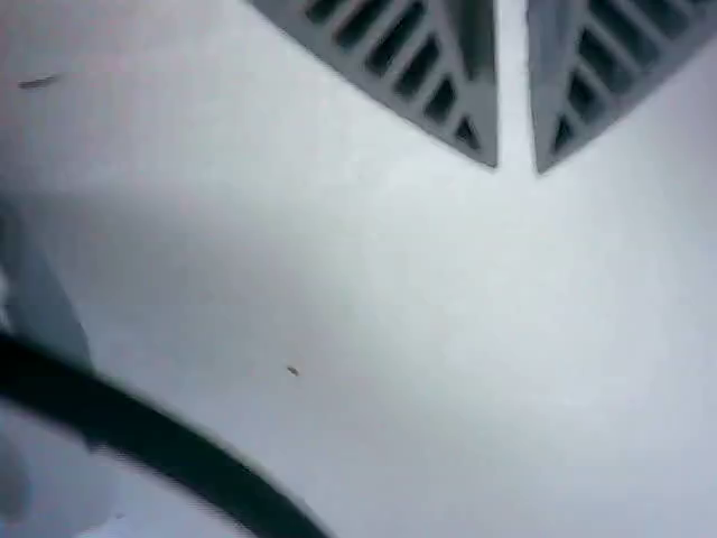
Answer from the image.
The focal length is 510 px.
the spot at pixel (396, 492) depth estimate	0.170 m
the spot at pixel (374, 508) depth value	0.168 m
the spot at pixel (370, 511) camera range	0.168 m
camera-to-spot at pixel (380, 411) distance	0.180 m
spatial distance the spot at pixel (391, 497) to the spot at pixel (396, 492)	0.002 m
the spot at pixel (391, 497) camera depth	0.170 m
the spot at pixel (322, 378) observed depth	0.183 m
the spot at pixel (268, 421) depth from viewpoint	0.177 m
